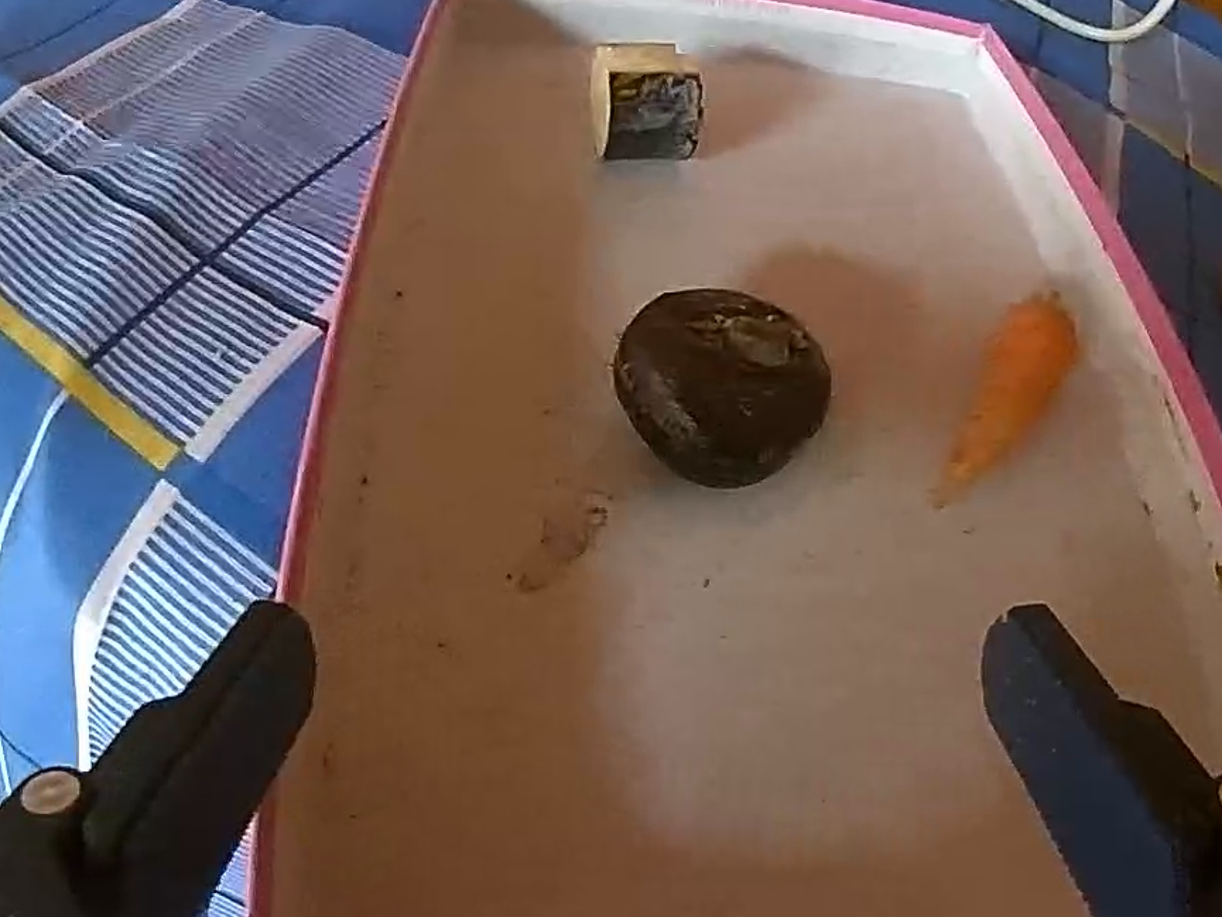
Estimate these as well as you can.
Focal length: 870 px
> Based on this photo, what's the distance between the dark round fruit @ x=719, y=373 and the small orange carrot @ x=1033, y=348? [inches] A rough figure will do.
Around 3 inches.
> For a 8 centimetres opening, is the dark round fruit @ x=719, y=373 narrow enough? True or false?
True.
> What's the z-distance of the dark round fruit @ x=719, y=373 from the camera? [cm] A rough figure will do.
Around 17 centimetres.
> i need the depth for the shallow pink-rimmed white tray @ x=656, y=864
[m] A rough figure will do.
Around 0.13 metres.
